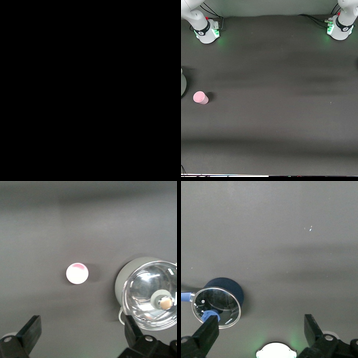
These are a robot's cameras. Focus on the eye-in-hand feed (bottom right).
1. The distance from the gripper fingertips to the dark blue pot at pixel (226,288) is what? Use a full sentence.
The Euclidean distance from the gripper fingertips to the dark blue pot at pixel (226,288) is 37.3cm.
